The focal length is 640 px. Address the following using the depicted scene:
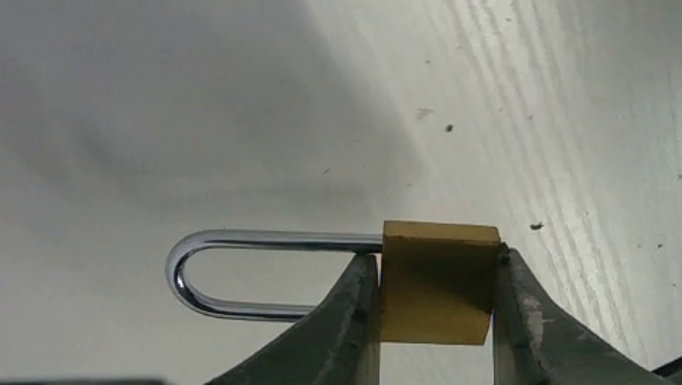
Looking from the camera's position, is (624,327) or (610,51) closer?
(610,51)

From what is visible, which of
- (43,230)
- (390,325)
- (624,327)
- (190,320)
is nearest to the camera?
(390,325)

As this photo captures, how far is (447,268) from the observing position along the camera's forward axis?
0.139 m

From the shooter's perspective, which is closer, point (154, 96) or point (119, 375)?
point (154, 96)

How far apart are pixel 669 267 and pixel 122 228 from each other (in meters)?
0.175

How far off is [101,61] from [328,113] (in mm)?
52

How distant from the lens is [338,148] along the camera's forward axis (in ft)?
0.557

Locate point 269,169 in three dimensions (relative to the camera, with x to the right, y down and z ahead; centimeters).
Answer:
(-1.8, -0.6, 17.0)

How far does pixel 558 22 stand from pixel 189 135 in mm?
97

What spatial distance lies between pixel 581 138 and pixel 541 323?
0.099 meters

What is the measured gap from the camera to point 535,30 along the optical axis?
0.158m

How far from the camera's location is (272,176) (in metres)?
0.172

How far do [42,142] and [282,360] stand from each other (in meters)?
0.099

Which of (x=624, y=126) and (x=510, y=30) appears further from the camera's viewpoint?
(x=624, y=126)

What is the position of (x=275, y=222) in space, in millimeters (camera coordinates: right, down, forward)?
(-17, 8, 179)

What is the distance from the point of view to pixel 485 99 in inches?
6.59

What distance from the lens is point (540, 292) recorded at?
0.110 m

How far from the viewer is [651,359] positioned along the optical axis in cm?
23.8

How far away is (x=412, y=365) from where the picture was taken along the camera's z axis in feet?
0.714

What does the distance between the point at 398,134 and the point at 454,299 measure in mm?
49

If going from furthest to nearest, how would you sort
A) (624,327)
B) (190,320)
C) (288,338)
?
(624,327) > (190,320) > (288,338)

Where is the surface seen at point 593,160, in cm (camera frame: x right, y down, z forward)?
(7.5, -1.0, 18.3)

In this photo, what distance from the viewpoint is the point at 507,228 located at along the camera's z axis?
192 millimetres
